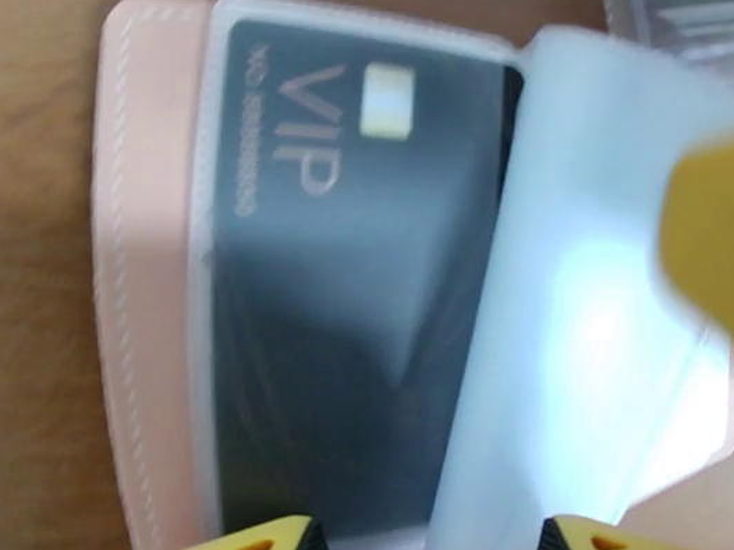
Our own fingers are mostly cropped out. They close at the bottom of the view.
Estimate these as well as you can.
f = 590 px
Input: What is the separation between the fingertips and the black card at pixel [362, 146] in mm? Digits only.
Output: 67
